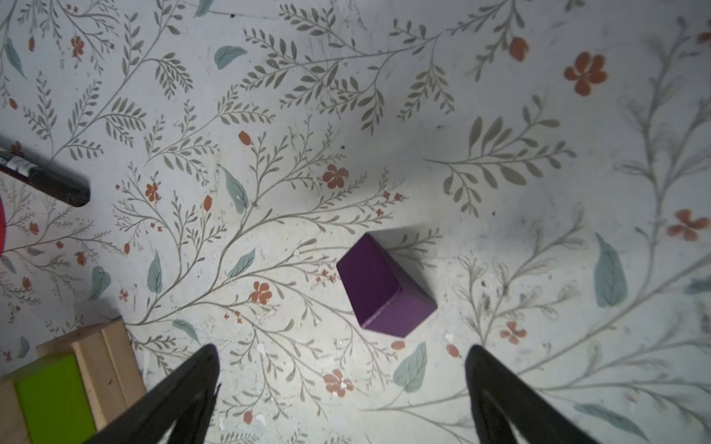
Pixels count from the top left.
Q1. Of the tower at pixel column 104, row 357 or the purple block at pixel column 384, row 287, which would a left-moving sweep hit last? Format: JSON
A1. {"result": "the tower"}

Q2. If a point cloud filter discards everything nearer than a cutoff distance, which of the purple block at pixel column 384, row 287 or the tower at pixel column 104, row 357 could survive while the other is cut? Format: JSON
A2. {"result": "the tower"}

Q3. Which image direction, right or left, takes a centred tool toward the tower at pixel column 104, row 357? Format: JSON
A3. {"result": "left"}

